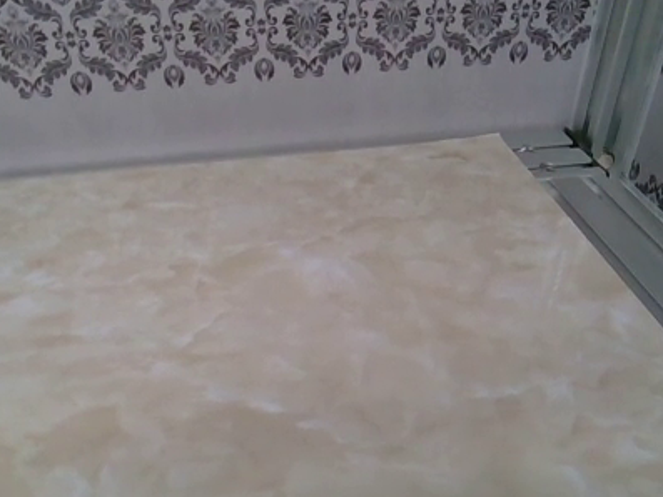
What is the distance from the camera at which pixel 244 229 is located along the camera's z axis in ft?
1.164

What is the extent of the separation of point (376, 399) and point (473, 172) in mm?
200

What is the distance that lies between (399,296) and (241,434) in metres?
0.108

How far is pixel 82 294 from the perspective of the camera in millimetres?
308

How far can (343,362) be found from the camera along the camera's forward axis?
274mm

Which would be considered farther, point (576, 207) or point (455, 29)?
point (455, 29)

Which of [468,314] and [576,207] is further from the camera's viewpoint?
[576,207]

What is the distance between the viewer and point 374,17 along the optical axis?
42.7 centimetres

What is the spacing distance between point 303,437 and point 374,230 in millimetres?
145

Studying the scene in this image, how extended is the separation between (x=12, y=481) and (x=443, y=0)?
1.199ft

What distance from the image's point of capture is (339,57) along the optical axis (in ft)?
1.429

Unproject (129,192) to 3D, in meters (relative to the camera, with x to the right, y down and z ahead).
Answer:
(-0.117, -0.032, 0.383)

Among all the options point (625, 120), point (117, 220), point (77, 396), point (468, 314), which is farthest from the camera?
point (625, 120)

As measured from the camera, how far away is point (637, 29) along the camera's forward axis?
442mm

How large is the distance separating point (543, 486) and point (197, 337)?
152 millimetres

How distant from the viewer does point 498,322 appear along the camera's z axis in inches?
11.72

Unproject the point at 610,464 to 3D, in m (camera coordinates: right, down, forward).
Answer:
(0.102, 0.079, 0.234)

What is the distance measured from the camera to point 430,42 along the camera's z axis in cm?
44.3

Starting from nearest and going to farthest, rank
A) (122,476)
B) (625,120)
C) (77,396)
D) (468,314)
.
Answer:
1. (122,476)
2. (77,396)
3. (468,314)
4. (625,120)

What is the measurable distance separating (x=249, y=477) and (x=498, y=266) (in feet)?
0.564

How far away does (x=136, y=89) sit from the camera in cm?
42.0

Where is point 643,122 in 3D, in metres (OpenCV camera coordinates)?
(0.212, -0.085, 0.456)

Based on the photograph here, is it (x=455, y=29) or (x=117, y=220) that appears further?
(x=455, y=29)
